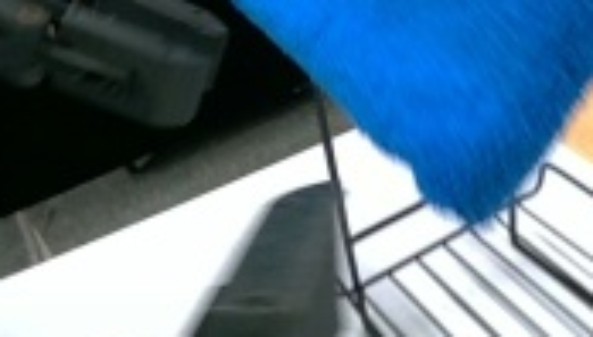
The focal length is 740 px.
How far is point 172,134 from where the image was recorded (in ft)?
5.283

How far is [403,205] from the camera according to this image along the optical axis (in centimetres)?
47.2

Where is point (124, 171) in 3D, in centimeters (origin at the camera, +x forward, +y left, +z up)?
(166.4, 35.6, -0.9)

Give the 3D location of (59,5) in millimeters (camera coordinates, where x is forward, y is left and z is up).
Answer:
(244, 71, 50)

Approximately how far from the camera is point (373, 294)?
1.381ft

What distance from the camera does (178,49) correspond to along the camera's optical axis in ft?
0.761

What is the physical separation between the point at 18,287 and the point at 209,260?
0.117 m

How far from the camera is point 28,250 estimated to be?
59.46 inches

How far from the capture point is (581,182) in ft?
1.506

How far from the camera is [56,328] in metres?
0.450

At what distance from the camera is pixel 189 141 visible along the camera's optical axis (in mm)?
1680

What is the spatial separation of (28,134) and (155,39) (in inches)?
50.37

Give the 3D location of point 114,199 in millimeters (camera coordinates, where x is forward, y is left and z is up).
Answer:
(1596, 362, -64)

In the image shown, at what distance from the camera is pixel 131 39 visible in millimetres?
226

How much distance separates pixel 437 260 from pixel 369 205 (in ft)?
0.222

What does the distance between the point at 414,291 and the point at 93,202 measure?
1.274 metres

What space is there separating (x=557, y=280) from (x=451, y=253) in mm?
65
